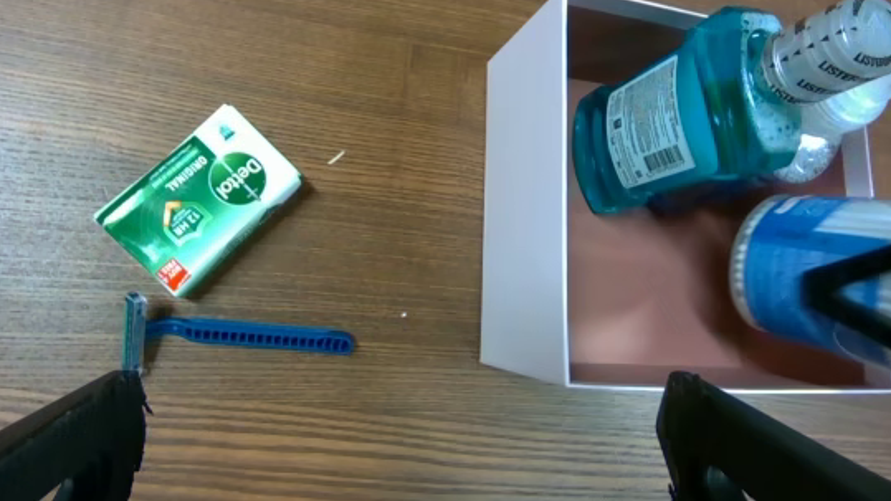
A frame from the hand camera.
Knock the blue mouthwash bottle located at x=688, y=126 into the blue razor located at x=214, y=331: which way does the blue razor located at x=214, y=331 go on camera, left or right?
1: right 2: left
2: left
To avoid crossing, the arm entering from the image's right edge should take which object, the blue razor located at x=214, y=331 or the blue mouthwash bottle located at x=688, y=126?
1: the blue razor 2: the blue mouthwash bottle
2: the blue mouthwash bottle
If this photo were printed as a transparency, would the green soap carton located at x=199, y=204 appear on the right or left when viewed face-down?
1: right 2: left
1: right
